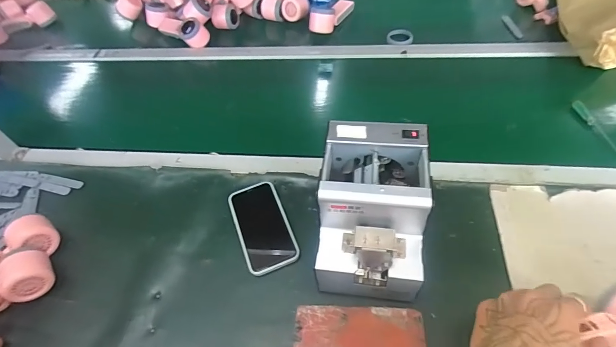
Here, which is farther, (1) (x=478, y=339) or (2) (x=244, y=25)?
(2) (x=244, y=25)

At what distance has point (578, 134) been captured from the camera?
0.757 meters

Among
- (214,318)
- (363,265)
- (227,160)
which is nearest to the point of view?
(363,265)

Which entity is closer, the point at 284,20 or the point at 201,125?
the point at 284,20

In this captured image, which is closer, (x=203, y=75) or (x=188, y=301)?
(x=188, y=301)

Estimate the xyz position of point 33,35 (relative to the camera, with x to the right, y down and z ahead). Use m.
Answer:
(-0.790, -0.397, 1.003)

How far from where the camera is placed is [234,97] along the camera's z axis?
1326 millimetres

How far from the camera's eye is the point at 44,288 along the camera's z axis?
48.9 centimetres

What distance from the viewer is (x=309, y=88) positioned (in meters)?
1.397

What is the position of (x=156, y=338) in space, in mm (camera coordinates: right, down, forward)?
(-198, 215, 456)

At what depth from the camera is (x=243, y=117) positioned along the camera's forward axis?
138.9 cm

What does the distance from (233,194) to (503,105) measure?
2.261 ft

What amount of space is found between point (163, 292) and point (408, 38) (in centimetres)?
73.3

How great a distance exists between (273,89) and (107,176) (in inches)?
33.31

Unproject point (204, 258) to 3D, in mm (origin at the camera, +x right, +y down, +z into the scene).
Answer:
(-151, 124, 510)

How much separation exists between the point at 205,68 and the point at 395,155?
1032 millimetres

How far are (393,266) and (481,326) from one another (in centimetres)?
10.3

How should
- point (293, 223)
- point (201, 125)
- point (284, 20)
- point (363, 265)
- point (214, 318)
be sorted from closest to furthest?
point (363, 265) < point (214, 318) < point (293, 223) < point (284, 20) < point (201, 125)

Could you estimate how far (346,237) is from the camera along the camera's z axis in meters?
0.425

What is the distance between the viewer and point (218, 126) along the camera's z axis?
4.658 feet

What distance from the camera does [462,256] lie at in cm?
48.2

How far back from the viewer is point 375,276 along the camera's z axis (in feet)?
1.325

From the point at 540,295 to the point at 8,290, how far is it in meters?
0.645
